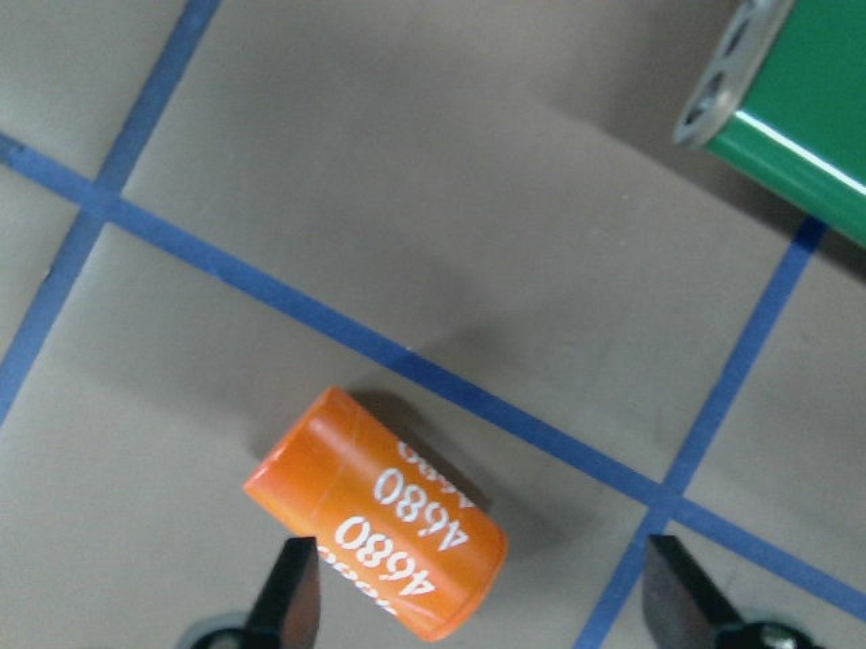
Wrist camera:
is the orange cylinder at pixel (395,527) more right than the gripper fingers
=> no
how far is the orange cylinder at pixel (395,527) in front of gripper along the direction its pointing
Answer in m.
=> 0.033 m
